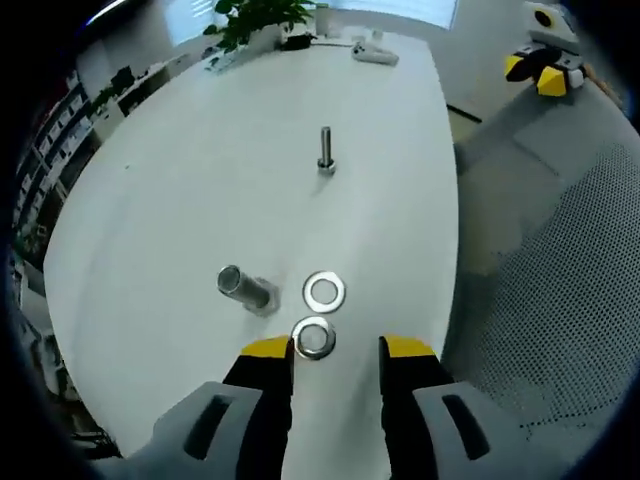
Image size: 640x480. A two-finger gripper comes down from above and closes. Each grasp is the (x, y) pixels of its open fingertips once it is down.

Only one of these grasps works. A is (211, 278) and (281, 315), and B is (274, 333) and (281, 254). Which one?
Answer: A

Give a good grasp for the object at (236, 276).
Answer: [[242, 330], [250, 254]]

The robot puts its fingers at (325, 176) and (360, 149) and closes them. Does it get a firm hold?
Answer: No

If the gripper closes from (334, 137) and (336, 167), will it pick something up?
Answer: Yes

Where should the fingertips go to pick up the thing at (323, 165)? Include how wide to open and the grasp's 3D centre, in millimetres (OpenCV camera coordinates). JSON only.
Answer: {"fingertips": [[306, 149], [346, 154]], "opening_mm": 42, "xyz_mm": [-7, -97, 208]}

